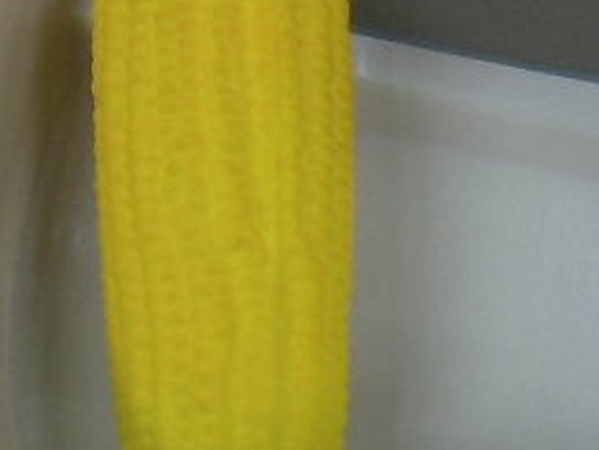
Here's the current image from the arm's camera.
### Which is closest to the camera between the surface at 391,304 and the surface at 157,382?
The surface at 157,382.

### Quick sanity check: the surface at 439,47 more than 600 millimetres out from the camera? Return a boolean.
False

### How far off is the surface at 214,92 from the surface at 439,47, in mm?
87 millimetres.

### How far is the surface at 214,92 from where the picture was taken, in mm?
187 millimetres.

